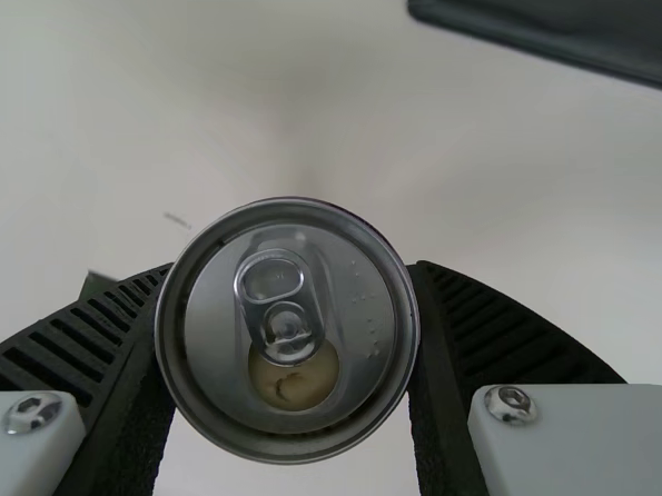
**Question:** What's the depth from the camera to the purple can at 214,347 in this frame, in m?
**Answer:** Approximately 0.090 metres.

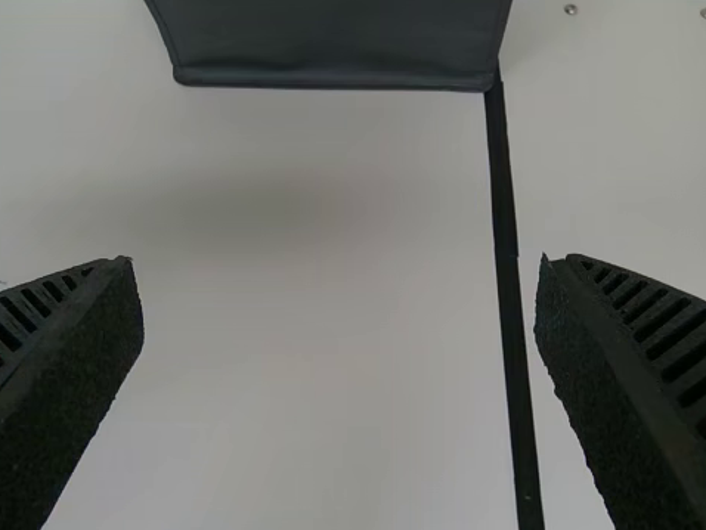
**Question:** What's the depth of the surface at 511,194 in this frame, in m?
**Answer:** Approximately 0.486 metres.

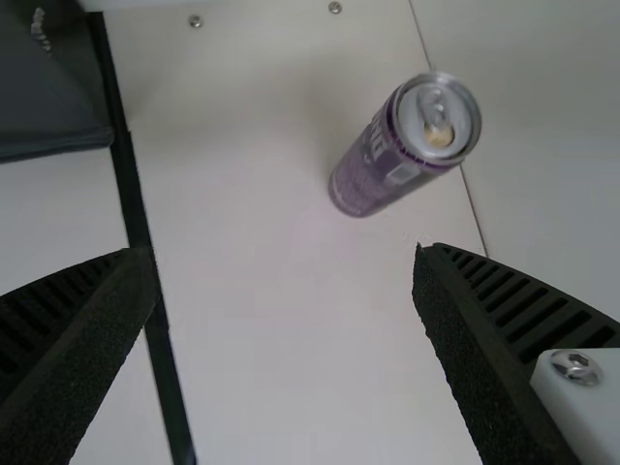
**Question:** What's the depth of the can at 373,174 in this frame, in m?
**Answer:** Approximately 0.253 metres.

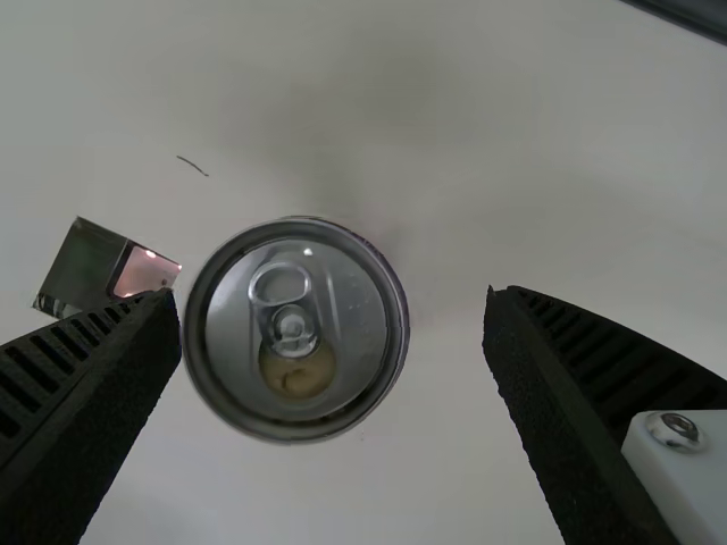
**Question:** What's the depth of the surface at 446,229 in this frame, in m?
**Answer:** Approximately 0.259 metres.

